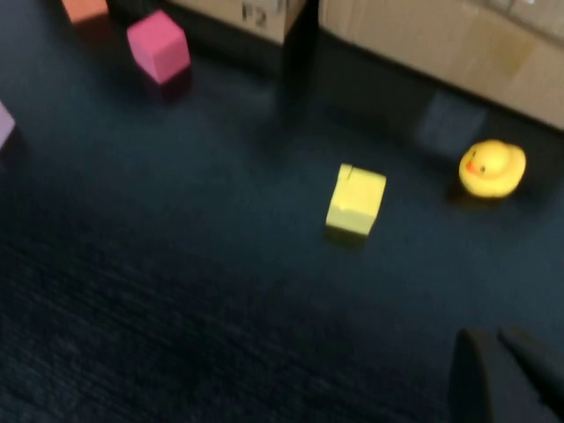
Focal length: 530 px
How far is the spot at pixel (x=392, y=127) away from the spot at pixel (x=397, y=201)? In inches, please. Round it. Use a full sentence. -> Between the spot at pixel (x=392, y=127) and the spot at pixel (x=397, y=201), the distance is 3 in.
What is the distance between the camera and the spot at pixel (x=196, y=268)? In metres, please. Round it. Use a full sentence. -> Along the camera's viewing axis, the spot at pixel (x=196, y=268) is 0.41 m out.
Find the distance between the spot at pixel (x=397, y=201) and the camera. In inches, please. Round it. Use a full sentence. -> Along the camera's viewing axis, the spot at pixel (x=397, y=201) is 17 in out.
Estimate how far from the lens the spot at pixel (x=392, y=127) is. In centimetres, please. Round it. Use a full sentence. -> Measured from the camera, the spot at pixel (x=392, y=127) is 47 cm away.
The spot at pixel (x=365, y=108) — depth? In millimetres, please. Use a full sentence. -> In camera coordinates, the spot at pixel (x=365, y=108) has a depth of 475 mm.
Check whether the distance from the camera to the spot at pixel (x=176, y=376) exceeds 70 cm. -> Nope
